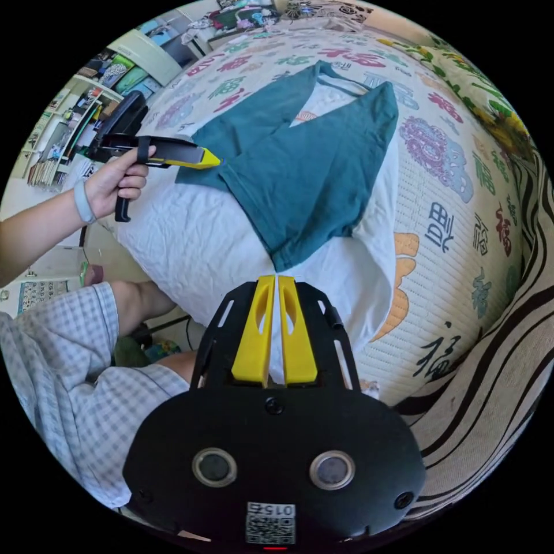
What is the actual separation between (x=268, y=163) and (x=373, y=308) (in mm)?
262

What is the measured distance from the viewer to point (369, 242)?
0.617 ft

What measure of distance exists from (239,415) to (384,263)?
0.218 metres

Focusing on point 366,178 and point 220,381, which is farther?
point 366,178

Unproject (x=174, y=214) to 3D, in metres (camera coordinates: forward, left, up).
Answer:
(0.260, 0.199, 0.130)

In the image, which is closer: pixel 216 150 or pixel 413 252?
pixel 413 252

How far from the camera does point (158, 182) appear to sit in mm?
276

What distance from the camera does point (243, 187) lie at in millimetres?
223

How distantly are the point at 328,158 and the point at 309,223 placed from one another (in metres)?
0.108

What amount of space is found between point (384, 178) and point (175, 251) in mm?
363

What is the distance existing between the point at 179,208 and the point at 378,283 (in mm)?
353

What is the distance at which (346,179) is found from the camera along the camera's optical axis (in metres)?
0.189

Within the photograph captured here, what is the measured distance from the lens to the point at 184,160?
16.2 cm

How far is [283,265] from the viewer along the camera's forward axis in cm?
21.5

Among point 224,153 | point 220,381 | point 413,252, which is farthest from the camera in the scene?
point 224,153

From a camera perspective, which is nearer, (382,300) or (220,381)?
(220,381)

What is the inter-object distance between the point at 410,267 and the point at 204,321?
1.084 feet

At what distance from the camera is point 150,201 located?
0.282 meters

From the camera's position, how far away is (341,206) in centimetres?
19.4

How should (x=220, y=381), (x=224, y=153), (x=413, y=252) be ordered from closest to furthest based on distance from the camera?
1. (x=220, y=381)
2. (x=413, y=252)
3. (x=224, y=153)

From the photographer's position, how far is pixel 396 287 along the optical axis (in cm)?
18.1

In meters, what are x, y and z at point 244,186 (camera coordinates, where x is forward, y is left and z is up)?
(0.222, 0.052, 0.147)

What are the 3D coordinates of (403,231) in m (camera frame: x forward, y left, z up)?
(0.175, -0.170, 0.069)
